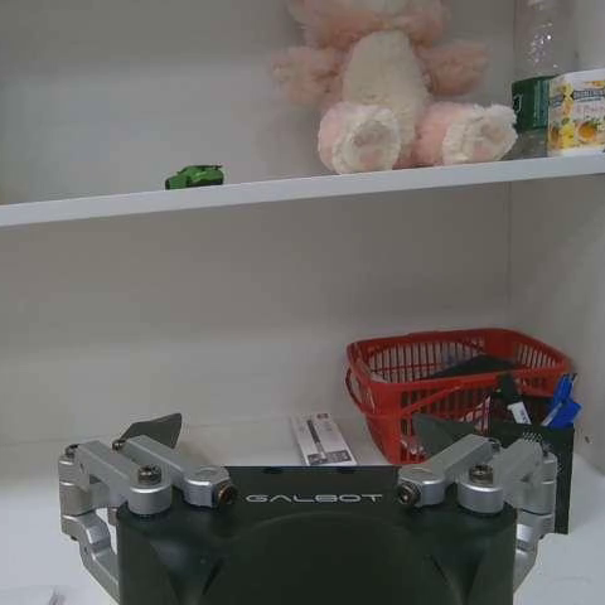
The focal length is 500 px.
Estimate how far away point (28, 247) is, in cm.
68.0
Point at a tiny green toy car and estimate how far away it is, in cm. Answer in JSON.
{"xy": [188, 177], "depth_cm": 50.7}
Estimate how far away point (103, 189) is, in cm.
66.8
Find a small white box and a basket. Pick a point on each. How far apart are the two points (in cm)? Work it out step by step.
Small white box: pixel (319, 437), depth ~ 63.8 cm
Basket: pixel (401, 393), depth ~ 55.9 cm
Offset across the image ~ 11.0 cm
Depth offset = 63.8 - 55.9 = 7.9 cm
Total distance = sqrt(offset across the image**2 + depth offset**2) = sqrt(11.0**2 + 7.9**2) = 13.5 cm
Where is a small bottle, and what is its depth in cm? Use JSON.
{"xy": [543, 22], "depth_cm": 52.0}
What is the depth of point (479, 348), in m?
0.728
